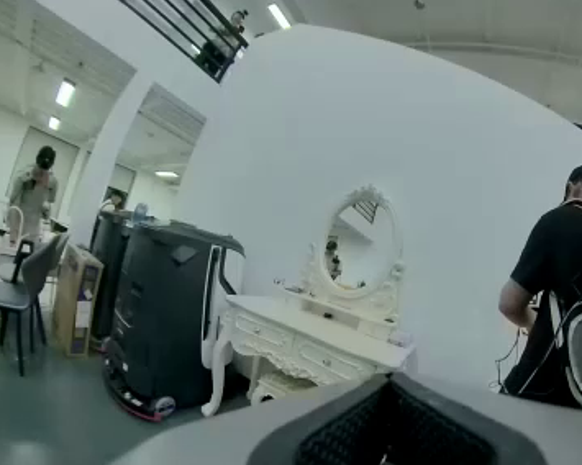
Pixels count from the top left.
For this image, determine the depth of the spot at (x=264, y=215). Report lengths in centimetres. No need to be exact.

193 centimetres

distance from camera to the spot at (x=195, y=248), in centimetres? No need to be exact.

140 centimetres

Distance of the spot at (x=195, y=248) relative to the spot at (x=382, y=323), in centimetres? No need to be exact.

107 centimetres

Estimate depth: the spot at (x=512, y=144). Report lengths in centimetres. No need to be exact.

102 centimetres

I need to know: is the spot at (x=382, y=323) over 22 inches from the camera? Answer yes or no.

Yes

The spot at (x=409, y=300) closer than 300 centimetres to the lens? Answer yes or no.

Yes

